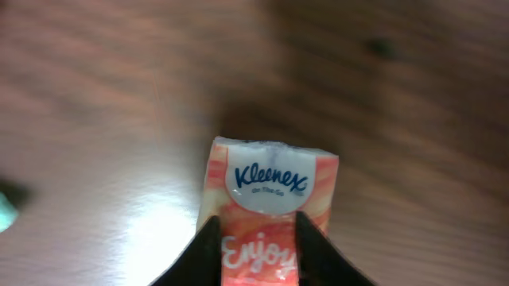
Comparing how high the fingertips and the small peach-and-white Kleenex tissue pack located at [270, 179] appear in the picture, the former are lower.
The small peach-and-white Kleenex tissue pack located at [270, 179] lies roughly 1.0 inches from the fingertips.
